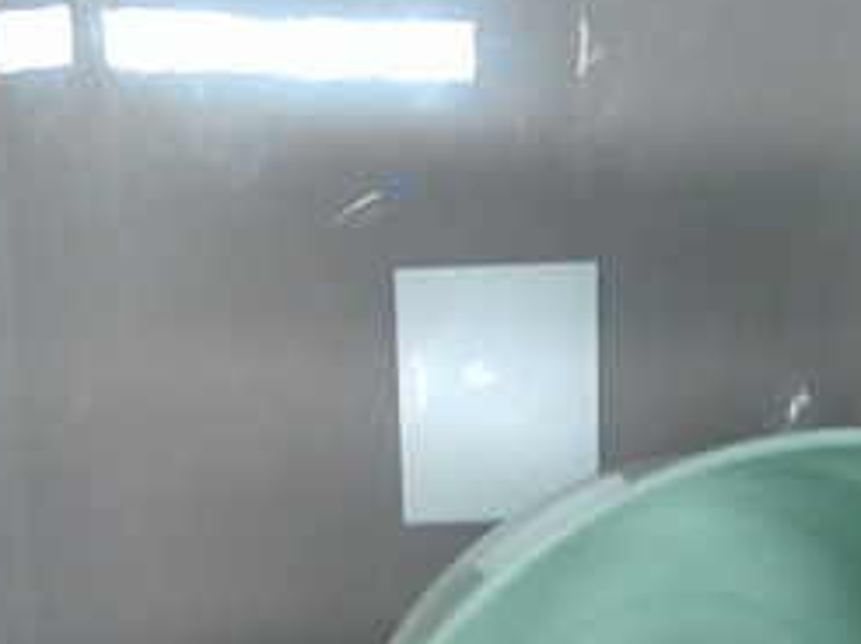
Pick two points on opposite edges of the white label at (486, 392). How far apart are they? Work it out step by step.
True size ≈ 3.6 cm
Edges: (396, 396), (599, 389)
Size in pixels = √((599 - 396)² + (396 - 389)²) = 203 px
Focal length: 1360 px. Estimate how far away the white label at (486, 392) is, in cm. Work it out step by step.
Distance = focal length × true size / size in pixels = 1360 × 3.6 / 203 = 24.1 cm
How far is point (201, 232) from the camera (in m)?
0.235
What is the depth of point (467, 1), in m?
0.226
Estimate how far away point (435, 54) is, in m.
0.228
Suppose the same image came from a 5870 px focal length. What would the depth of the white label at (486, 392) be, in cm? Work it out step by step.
Distance = focal length × true size / size in pixels = 5870 × 3.6 / 203 = 104.1 cm
